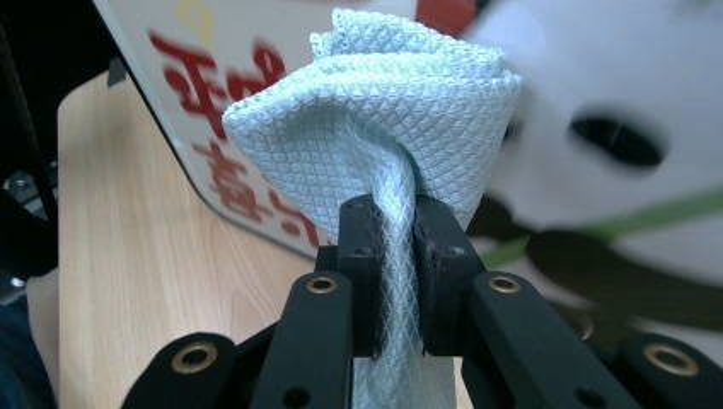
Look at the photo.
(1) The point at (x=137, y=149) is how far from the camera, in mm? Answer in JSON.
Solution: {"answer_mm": 323}
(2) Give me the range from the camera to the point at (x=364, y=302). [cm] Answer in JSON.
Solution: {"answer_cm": 7.6}
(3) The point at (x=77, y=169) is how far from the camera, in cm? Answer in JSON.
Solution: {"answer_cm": 33.2}
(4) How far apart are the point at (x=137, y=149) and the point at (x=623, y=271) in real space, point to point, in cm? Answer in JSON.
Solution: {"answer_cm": 35.3}
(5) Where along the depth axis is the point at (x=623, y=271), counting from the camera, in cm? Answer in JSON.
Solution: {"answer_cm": 10.8}
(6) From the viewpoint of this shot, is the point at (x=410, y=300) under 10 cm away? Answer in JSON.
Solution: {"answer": true}
